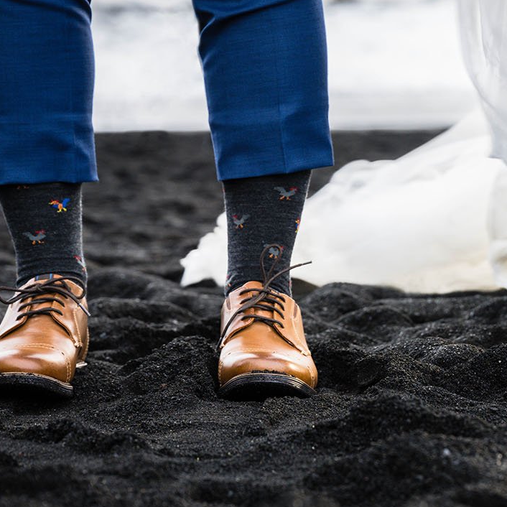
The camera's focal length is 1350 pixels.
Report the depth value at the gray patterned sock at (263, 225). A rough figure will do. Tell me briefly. It's 5 ft away.
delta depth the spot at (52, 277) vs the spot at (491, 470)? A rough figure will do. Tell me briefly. 1 ft more distance.
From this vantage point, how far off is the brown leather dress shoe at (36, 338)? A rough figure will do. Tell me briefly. That's 5 ft.
